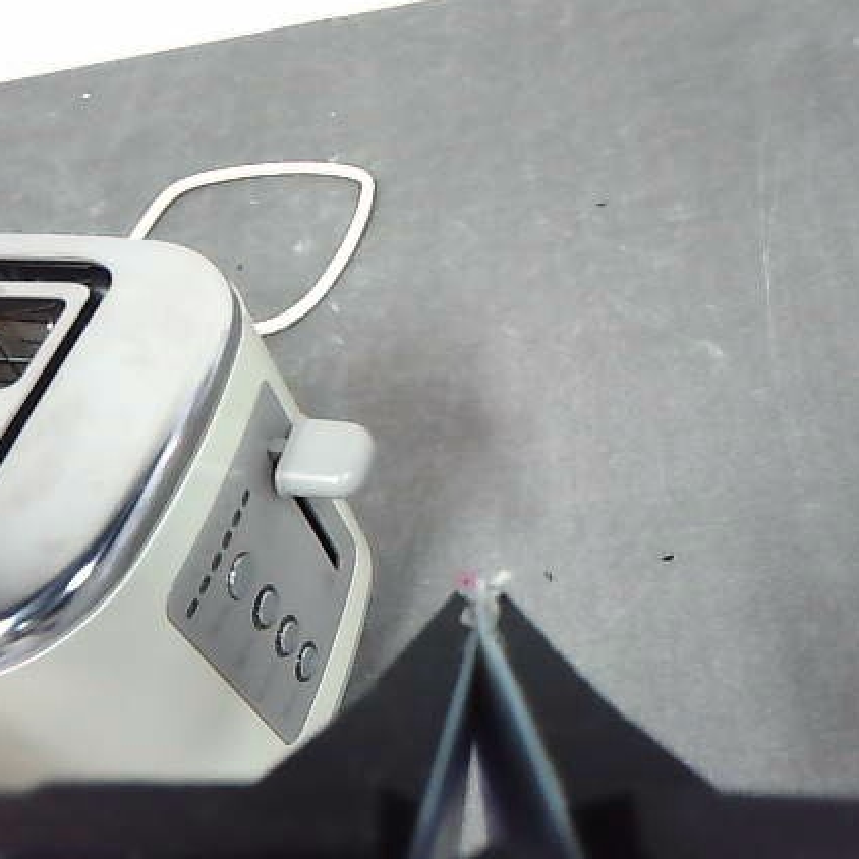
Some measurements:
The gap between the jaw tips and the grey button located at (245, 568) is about 0.17 metres.
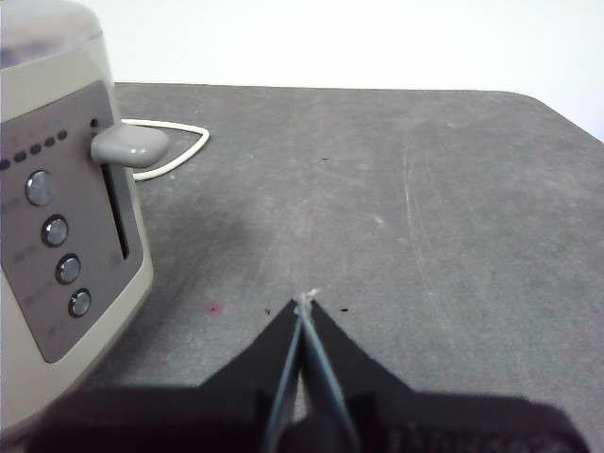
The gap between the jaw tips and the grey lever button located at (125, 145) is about 0.12 metres.
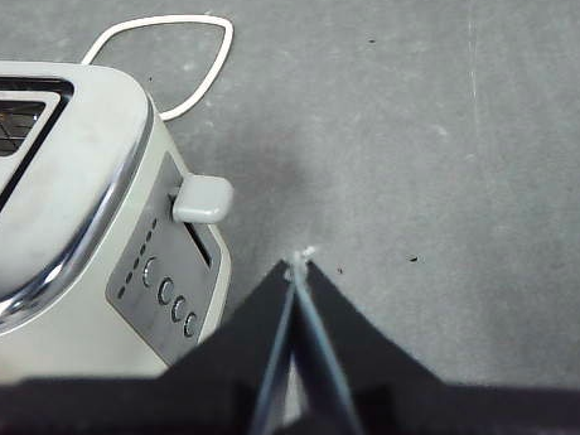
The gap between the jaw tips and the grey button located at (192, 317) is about 0.21 metres.
